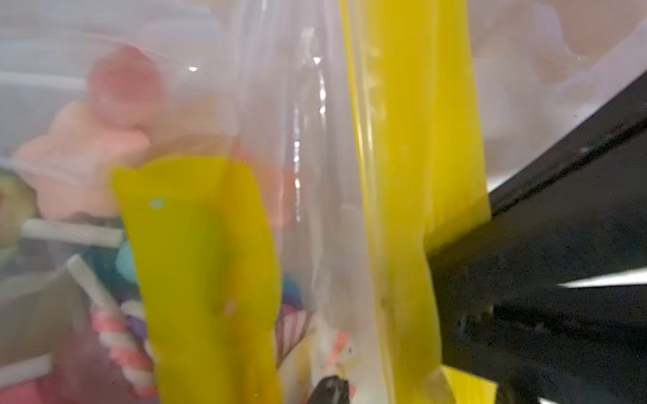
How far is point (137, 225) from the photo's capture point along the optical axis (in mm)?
103

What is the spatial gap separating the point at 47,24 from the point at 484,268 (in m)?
0.104

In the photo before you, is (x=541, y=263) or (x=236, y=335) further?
(x=236, y=335)

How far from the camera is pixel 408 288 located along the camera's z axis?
87 millimetres

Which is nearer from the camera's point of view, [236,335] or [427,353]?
[427,353]

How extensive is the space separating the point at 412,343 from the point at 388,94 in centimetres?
4.5

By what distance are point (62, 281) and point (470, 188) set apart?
9.3cm

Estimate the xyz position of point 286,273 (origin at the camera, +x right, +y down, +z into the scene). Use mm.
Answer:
(-7, 15, 117)

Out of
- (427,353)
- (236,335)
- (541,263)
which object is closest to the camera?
(541,263)

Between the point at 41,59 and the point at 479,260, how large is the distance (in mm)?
101

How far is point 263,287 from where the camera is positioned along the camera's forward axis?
4.41 inches

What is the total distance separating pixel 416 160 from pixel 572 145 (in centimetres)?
2.8

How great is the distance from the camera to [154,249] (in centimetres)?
10.4

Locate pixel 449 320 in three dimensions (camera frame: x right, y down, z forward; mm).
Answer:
(24, 21, 85)

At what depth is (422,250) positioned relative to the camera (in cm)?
8.5

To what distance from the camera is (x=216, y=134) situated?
116 millimetres

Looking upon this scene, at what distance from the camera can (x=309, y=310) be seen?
0.119 meters

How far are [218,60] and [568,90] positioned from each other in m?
0.095

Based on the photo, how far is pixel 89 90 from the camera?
0.371ft

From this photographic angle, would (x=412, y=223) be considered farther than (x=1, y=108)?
No

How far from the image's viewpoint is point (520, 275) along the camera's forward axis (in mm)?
71

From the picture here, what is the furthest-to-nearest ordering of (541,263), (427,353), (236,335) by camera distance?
(236,335), (427,353), (541,263)

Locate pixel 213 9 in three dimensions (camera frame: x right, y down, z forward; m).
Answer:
(-0.025, -0.043, 0.111)
